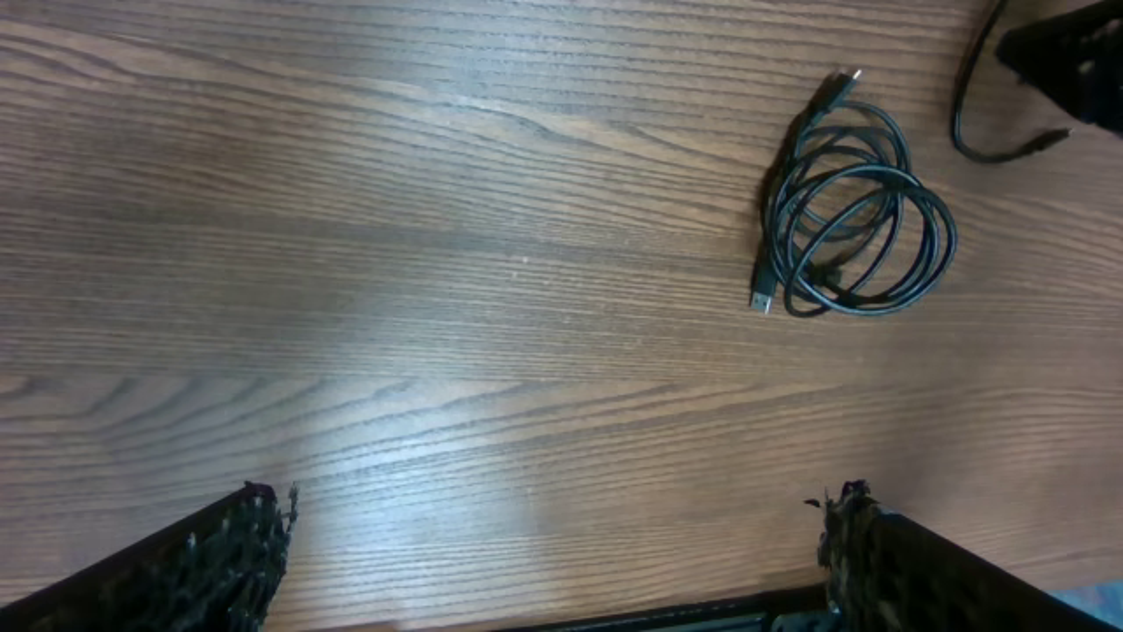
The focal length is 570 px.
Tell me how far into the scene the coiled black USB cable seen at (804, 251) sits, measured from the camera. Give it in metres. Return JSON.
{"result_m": 0.326}
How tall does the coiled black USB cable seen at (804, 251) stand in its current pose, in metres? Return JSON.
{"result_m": 0.072}
